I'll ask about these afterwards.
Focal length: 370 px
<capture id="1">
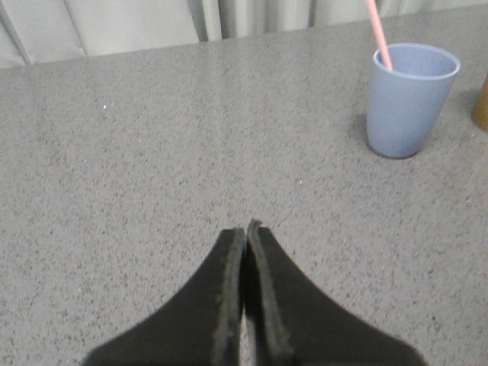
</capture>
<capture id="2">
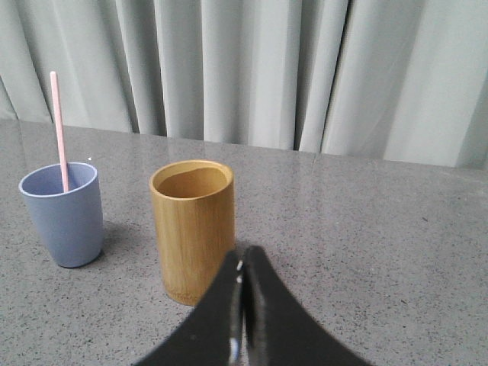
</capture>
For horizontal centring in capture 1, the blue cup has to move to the left.
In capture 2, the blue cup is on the left.
